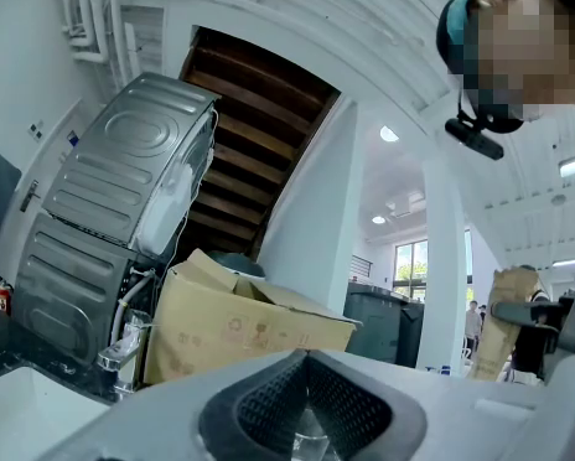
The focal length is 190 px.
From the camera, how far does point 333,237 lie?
0.920 m

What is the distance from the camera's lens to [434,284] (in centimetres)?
104.2

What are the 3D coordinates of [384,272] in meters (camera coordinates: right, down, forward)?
(2.892, 1.190, 5.031)

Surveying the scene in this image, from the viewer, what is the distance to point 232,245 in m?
2.485

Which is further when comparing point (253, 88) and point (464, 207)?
point (464, 207)

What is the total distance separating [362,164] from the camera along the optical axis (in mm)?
1101

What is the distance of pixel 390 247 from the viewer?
5.158 metres

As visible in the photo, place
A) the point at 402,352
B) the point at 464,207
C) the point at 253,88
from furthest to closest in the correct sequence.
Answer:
1. the point at 464,207
2. the point at 253,88
3. the point at 402,352

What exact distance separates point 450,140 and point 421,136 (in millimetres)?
511

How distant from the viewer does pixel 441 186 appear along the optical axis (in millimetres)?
1272

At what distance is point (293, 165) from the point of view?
1807 millimetres

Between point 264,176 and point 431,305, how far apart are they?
1.808 meters

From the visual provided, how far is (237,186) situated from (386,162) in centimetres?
339.3

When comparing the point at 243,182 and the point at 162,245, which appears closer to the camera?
the point at 162,245

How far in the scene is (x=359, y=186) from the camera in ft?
3.387

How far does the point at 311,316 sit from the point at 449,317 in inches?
42.35

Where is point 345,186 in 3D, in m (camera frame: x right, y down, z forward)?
(0.317, -0.252, 1.019)
